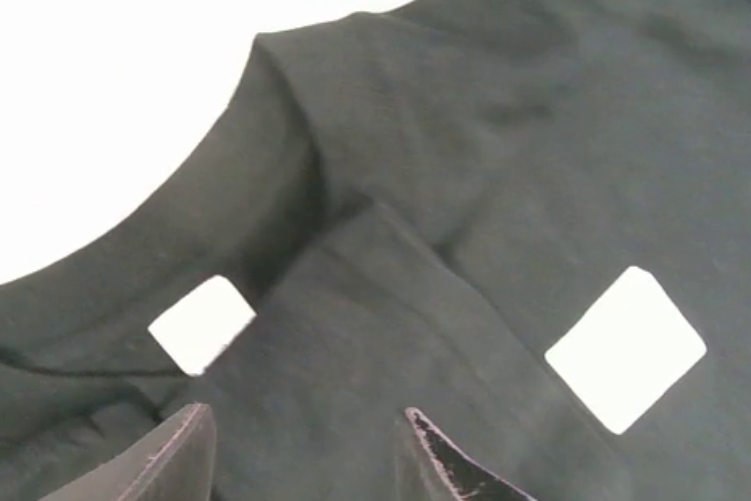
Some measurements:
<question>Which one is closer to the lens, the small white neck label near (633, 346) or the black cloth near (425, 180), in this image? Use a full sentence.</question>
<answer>Weighing the small white neck label near (633, 346) against the black cloth near (425, 180) for camera distance, the nearer is the black cloth.</answer>
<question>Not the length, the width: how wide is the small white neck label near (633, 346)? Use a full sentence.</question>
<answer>The small white neck label near (633, 346) measures 0.051 m across.</answer>
